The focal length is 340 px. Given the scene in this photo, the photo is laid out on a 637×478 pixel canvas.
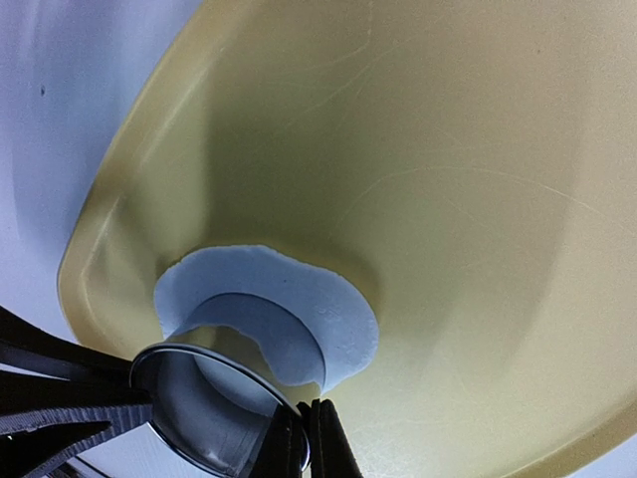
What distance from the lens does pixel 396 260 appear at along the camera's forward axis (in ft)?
0.32

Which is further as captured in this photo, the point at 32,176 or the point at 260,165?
the point at 32,176

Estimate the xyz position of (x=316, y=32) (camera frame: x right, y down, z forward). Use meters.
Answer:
(0.001, -0.056, 0.082)

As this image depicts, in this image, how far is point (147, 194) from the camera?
0.11m

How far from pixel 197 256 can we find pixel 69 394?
61 mm

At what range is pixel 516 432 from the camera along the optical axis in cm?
11.0

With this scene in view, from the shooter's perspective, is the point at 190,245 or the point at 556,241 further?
the point at 190,245

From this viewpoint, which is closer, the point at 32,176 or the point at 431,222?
the point at 431,222

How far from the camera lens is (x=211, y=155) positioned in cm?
10.1

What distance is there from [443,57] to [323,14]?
0.03m

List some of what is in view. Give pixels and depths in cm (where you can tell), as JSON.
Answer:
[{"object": "ring", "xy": [200, 412]}, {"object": "dough", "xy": [318, 300], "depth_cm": 10.4}]

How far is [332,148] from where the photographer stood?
0.09 meters

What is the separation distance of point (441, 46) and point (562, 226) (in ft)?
0.20

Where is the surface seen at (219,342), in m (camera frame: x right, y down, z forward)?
(-0.025, 0.028, 0.089)

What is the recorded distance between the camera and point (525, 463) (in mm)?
115

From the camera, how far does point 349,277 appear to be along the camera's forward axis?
104 millimetres

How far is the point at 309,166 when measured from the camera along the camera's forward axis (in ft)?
0.31

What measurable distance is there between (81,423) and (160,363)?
0.114 feet
